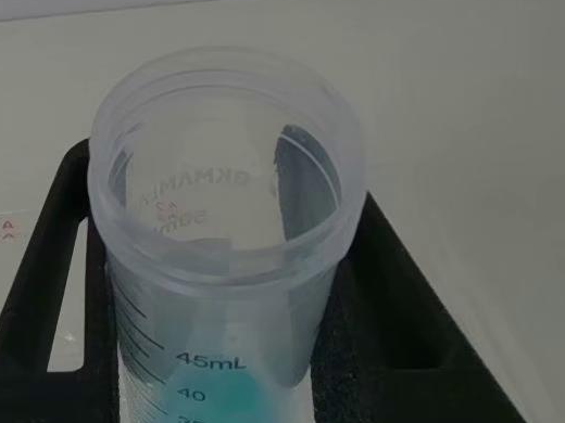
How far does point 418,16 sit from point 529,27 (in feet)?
0.172

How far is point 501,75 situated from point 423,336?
0.272 metres

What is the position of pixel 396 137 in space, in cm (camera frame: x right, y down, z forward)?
(4.5, -3.1, 30.3)

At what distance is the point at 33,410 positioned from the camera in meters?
0.071

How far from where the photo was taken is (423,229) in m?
0.274

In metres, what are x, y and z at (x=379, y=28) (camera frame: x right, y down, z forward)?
(0.045, -0.088, 0.347)

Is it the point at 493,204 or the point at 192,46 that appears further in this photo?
the point at 192,46

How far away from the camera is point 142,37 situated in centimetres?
31.9

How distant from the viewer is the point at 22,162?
0.869 feet

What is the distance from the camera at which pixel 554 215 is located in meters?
0.289

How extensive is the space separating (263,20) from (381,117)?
79mm

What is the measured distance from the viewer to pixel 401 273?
0.312 feet

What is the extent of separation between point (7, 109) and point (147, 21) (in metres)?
0.085

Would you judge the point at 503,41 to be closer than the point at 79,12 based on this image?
No

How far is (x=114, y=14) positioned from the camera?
0.327 m

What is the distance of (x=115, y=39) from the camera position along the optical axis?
316mm

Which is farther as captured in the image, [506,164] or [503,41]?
[503,41]

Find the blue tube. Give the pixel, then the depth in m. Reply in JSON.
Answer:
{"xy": [222, 281], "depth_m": 0.084}
